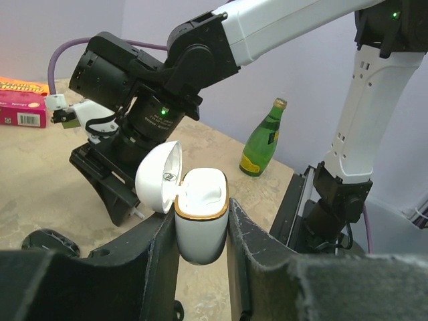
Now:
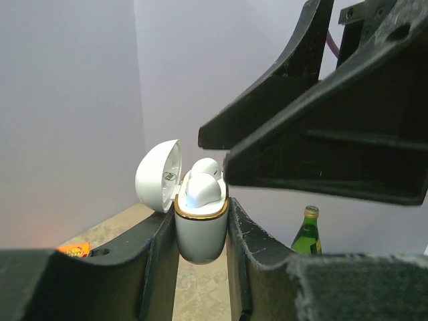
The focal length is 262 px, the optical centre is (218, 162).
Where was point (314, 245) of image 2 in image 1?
[273, 133]
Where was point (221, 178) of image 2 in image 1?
moved
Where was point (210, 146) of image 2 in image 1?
moved
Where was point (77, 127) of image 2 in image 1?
out of view
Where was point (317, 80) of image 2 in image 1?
out of view
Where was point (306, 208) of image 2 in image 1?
[277, 98]
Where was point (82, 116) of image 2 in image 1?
out of view
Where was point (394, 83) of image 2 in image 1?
out of view
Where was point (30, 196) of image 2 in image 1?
out of view
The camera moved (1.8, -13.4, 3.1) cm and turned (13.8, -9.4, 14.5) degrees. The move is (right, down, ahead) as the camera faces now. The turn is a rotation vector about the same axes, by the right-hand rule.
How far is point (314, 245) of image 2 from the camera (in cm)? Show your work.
In image 1: (273, 133)
Lens distortion: small
With the camera's turn undone = (273, 133) rotated by (-13.8, 9.4, -14.5) degrees = (318, 177)
Parallax in y = 177 - 245 = -68 px
Pixels from centre = 177 - 162 = 15 px
Depth = (focal length * move down - pixels from centre * move ahead) / parallax = (262 * (-13.4) - 15 * 3.1) / (-68) = (-3510.8 - 46.5) / (-68) = -3557.3 / (-68) = 52.3 cm
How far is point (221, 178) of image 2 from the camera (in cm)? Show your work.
In image 1: it moved, so can't triangulate
Estimated depth ~ 12.5 cm
